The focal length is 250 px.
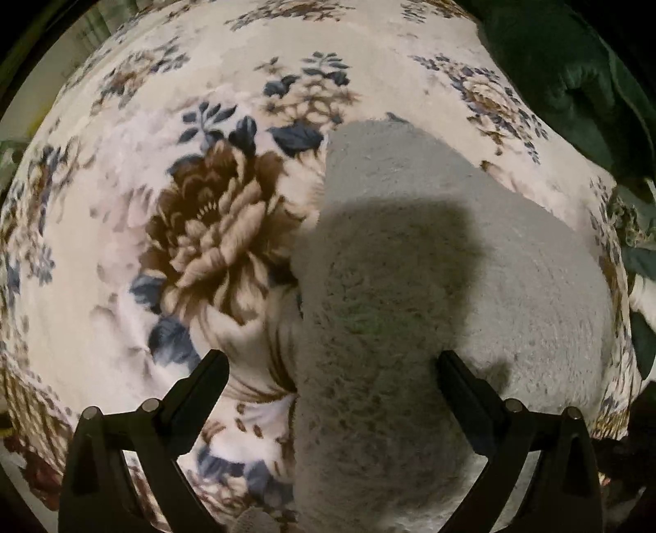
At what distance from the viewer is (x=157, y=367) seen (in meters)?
0.152

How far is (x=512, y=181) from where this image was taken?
20.5cm

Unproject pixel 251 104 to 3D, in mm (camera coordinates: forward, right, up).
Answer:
(201, -81, 176)

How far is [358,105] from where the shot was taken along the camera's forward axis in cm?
20.8

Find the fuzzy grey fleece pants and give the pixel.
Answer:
[410, 287]

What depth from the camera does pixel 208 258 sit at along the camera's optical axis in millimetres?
165

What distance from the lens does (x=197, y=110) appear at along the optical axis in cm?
20.0

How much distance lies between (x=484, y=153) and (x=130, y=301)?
1.213 feet

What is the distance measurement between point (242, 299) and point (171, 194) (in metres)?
0.117

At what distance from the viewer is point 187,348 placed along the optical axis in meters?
0.156

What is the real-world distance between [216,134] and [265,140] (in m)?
0.054

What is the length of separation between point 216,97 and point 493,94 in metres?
0.391

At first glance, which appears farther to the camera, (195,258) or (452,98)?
(452,98)

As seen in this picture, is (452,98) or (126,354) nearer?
(126,354)

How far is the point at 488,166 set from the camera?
205mm

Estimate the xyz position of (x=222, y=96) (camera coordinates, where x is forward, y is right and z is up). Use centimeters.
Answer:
(20.4, -11.9, 19.8)

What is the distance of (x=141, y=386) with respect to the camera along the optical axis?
0.149 m

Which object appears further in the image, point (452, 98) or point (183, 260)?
point (452, 98)
